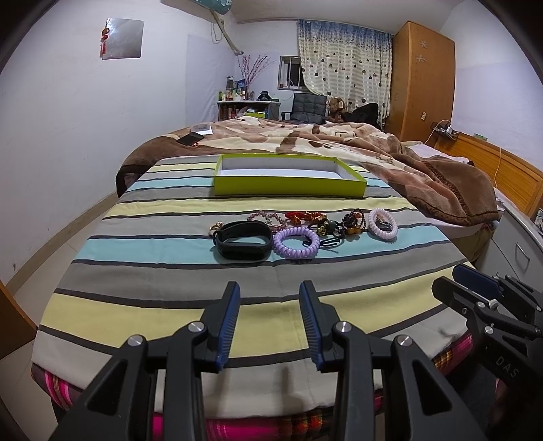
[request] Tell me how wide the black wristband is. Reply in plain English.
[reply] Measured across, the black wristband comes to 2.7 inches.
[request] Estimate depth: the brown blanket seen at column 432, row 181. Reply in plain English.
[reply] The distance between the lens and the brown blanket is 28.7 inches.
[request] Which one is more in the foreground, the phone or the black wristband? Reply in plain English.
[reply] In the comparison between the phone and the black wristband, the closer to the camera is the black wristband.
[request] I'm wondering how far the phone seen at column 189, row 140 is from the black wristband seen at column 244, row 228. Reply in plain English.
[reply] The black wristband seen at column 244, row 228 and the phone seen at column 189, row 140 are 34.1 inches apart.
